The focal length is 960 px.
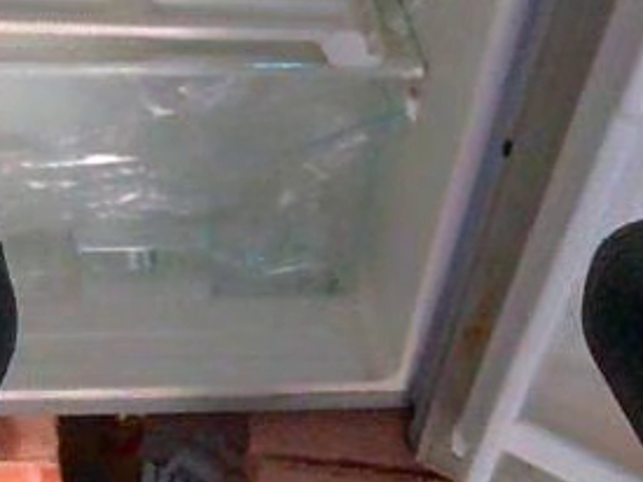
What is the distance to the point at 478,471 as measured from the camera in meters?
0.54

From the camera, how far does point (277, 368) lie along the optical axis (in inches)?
27.96

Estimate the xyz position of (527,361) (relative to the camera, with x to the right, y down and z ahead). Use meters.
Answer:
(0.099, 0.058, 0.474)

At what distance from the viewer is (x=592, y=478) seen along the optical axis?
1.644 ft

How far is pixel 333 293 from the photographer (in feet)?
2.48

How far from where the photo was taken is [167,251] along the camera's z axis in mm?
718

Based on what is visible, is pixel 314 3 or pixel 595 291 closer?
pixel 595 291

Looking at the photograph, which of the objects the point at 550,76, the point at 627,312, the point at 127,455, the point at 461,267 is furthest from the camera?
the point at 127,455

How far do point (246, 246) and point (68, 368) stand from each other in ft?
0.52

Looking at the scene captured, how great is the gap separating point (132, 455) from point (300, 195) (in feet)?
1.17

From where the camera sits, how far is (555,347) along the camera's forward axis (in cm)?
48.1

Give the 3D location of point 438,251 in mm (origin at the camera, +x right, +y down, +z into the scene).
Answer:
(72, 7, 610)

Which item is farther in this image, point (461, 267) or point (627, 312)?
point (461, 267)

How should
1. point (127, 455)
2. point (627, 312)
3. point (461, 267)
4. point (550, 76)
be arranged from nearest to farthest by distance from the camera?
point (627, 312) → point (550, 76) → point (461, 267) → point (127, 455)

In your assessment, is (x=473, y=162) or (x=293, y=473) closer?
(x=473, y=162)

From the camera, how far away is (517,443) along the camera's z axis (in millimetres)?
511

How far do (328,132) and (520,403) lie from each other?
0.768ft

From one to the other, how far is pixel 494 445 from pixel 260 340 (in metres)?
0.25

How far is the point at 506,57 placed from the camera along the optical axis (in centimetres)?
49.5

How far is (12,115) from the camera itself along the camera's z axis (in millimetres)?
625

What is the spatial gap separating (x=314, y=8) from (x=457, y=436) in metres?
0.29

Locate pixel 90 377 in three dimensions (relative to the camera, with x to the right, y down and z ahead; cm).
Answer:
(-16.8, 9.9, 68.1)

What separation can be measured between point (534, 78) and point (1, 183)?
38.7 cm
